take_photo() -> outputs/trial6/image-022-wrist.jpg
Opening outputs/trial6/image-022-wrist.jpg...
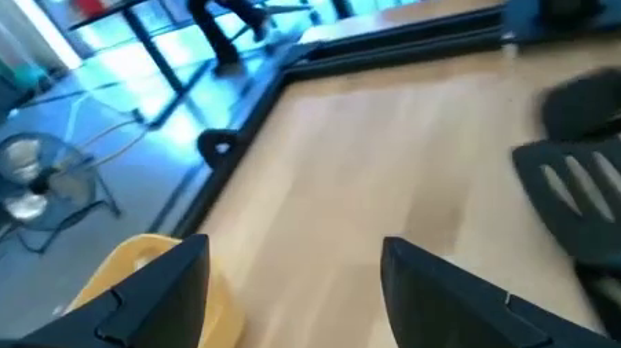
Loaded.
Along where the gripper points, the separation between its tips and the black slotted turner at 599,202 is 19.3 centimetres.
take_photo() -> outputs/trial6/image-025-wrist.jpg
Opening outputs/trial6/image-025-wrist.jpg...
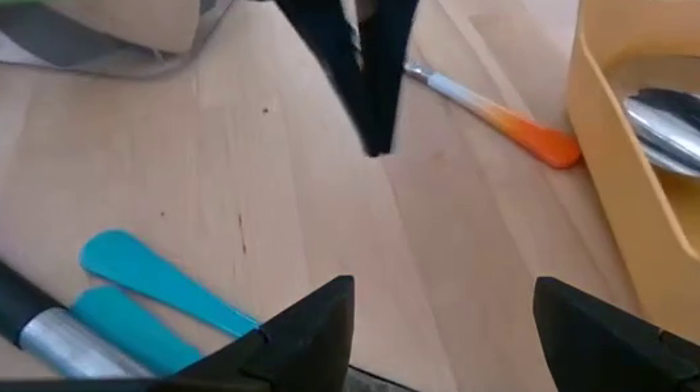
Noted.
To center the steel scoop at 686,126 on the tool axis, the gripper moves 11.6 centimetres right and 2.9 centimetres up.
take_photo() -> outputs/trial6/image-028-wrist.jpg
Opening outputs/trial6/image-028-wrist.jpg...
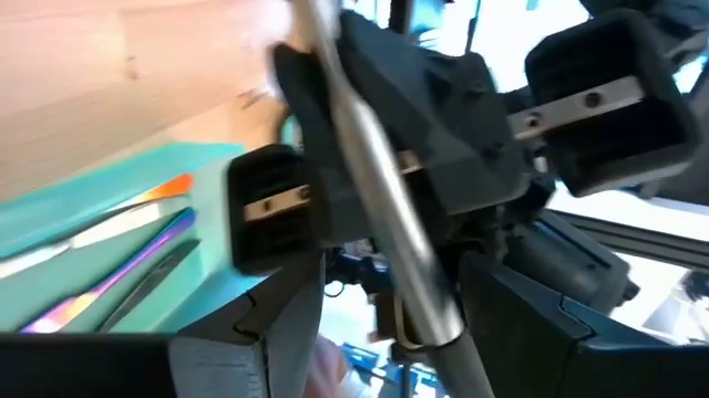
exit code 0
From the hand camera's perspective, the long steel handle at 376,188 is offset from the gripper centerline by 2.1 centimetres up.
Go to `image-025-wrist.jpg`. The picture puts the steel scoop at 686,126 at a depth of 19.3 centimetres.
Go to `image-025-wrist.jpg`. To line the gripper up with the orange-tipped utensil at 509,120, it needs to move 4.5 centimetres right.
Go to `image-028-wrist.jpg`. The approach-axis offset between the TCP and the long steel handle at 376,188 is 1.2 centimetres.
